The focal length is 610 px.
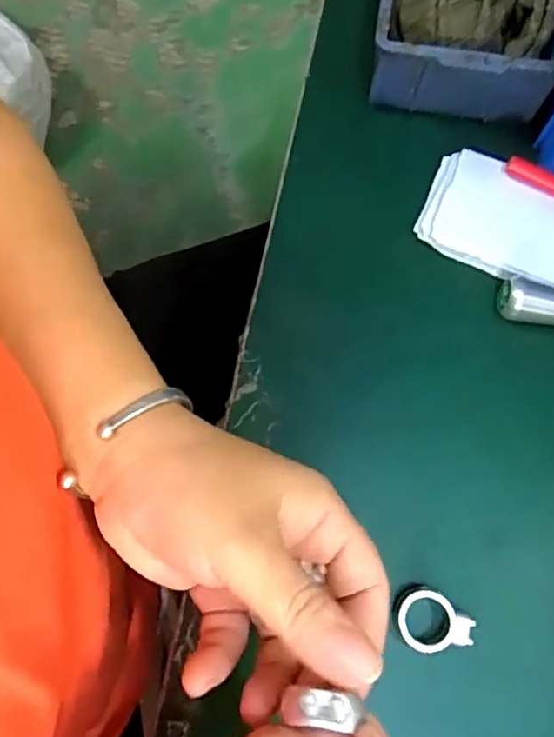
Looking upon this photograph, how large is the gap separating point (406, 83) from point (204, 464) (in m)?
0.225

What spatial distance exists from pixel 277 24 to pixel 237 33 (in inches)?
3.08

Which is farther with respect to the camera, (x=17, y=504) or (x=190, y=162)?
(x=190, y=162)

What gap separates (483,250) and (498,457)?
0.339 feet

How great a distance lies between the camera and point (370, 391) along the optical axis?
0.993 ft

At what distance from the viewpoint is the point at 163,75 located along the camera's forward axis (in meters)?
1.165

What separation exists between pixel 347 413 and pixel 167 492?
4.98 inches

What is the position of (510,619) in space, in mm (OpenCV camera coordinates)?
(104, 112, 281)

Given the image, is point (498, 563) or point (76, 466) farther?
point (498, 563)

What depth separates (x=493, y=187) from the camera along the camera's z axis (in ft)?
1.035

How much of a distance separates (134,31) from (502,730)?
130.5cm

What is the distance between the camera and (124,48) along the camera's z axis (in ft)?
3.883

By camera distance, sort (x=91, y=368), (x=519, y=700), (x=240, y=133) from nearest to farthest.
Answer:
(x=91, y=368), (x=519, y=700), (x=240, y=133)

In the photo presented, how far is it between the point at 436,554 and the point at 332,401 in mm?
84

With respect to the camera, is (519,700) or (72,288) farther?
(519,700)

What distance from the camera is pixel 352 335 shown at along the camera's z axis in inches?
12.14

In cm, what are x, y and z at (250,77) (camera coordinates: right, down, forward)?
(-5.1, -56.6, 115.2)

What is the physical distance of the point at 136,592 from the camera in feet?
1.207

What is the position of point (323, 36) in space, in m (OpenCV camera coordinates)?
(0.027, -0.195, 0.347)

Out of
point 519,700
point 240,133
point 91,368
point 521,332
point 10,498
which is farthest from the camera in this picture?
point 240,133

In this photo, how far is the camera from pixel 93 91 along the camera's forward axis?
118.0 cm

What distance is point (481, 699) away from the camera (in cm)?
27.7

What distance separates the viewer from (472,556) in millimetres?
286
